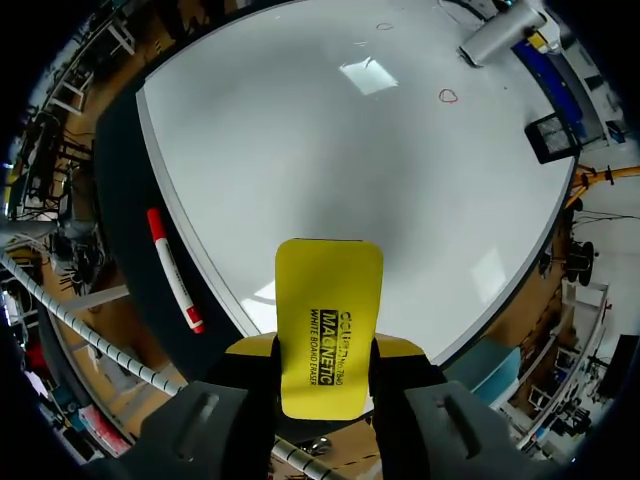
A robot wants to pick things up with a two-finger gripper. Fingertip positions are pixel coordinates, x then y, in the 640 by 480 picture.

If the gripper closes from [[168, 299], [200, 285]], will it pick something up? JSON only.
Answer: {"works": true}

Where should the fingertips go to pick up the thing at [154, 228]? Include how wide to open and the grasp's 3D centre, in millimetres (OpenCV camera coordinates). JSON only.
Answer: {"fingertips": [[157, 277], [189, 258]], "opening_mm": 55, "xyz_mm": [-162, 25, 180]}

